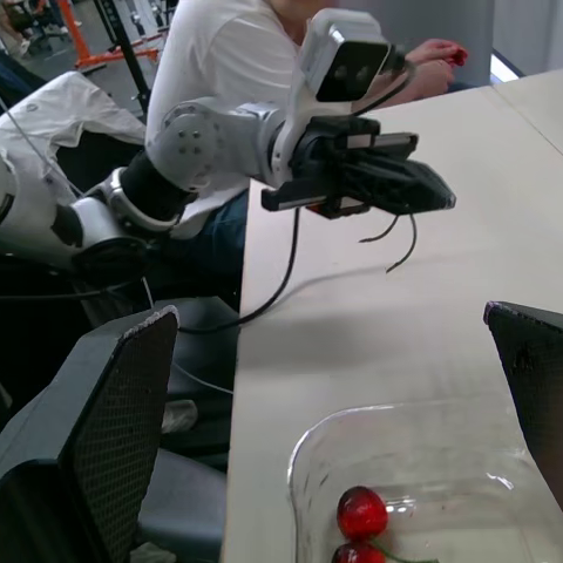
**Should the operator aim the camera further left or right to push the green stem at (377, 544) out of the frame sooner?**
Left

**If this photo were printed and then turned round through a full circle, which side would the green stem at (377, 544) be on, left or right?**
Right

